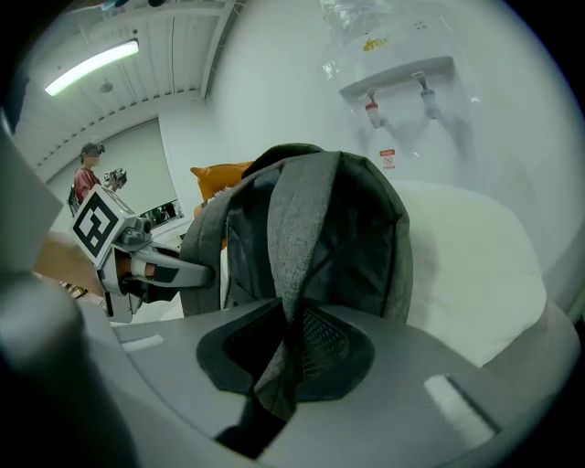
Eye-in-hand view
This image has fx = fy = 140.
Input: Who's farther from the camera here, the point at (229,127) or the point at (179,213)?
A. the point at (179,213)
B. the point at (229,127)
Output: A
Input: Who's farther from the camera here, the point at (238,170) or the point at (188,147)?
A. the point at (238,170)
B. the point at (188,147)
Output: B
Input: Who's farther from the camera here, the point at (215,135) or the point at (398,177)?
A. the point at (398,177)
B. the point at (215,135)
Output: B
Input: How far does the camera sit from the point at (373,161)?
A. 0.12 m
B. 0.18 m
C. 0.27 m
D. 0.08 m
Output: C
